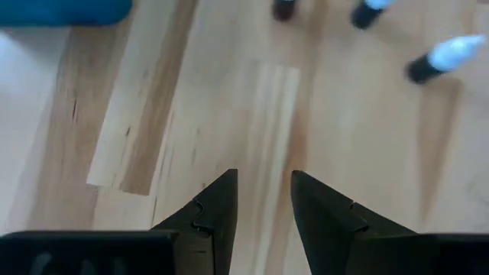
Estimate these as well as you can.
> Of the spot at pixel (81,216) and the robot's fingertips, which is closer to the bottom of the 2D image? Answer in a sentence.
The spot at pixel (81,216) is closer to the bottom edge than the robot's fingertips.
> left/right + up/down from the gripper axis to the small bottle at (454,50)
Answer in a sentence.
To line the gripper up with the small bottle at (454,50) in its own frame, it should move 12.1 centimeters right and 5.5 centimeters up.
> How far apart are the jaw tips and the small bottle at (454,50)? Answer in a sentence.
The Euclidean distance from the gripper fingertips to the small bottle at (454,50) is 15.0 centimeters.
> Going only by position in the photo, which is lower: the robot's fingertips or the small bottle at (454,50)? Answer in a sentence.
The robot's fingertips are lower in the photo.
